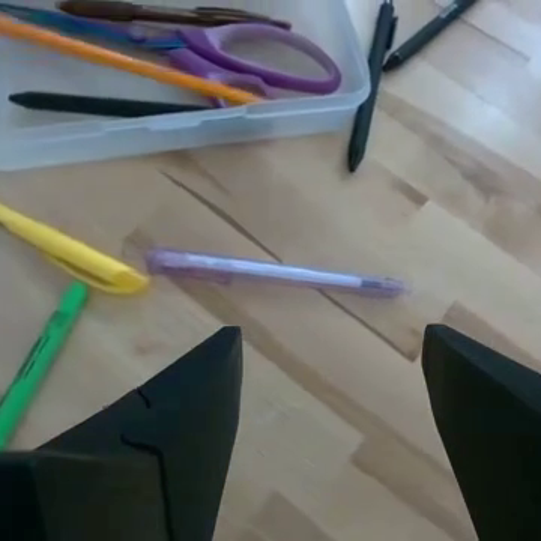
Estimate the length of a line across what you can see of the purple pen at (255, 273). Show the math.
True size: about 13.5 cm
Edges: (146, 260), (404, 291)
Size in pixels = sqrt((404 - 146)^2 + (291 - 260)^2) = 260 px
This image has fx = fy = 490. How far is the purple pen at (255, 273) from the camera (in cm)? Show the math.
Distance = focal length * true size / size in pixels = 490 * 13.5 / 260 = 25.4 cm
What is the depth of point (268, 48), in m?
0.31
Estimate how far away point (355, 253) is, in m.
0.27
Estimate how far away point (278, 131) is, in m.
0.28
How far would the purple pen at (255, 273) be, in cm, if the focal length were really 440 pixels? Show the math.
Distance = focal length * true size / size in pixels = 440 * 13.5 / 260 = 22.8 cm
